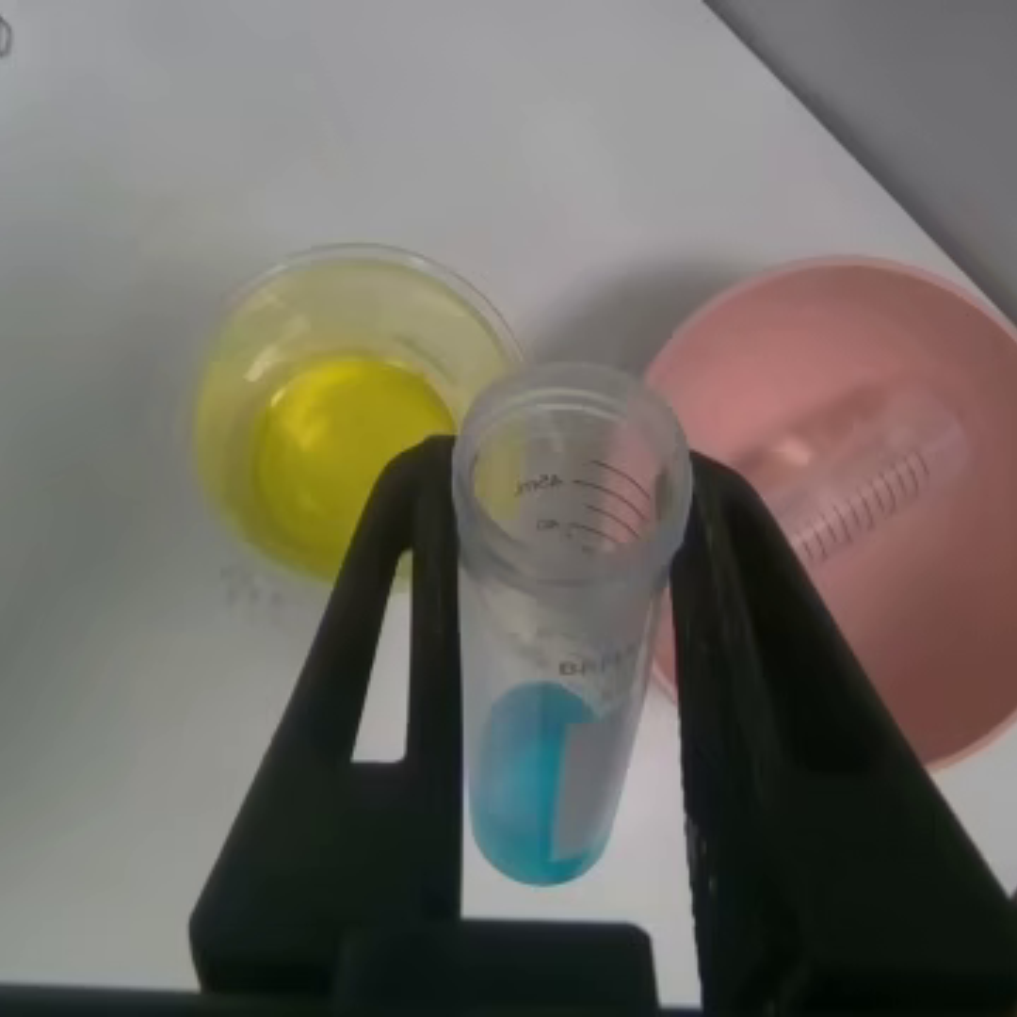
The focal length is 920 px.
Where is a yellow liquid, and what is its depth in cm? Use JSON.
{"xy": [357, 408], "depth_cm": 30.1}
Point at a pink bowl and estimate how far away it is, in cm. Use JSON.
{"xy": [953, 591], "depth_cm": 30.0}
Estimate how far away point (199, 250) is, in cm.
29.9
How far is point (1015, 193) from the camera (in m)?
0.300
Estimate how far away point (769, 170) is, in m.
0.333
